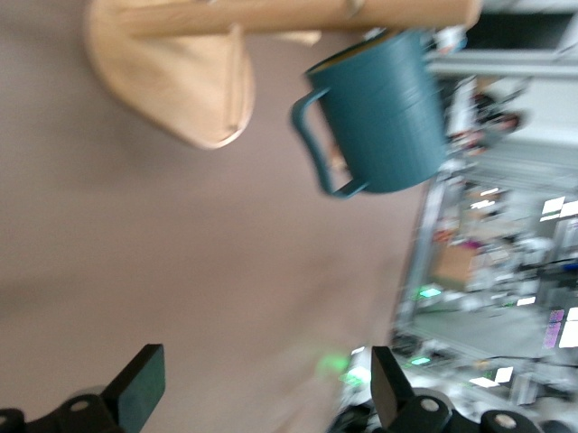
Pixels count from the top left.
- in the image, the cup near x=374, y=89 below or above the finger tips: Above.
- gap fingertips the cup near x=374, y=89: 6.6 inches.
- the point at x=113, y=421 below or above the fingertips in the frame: Below.
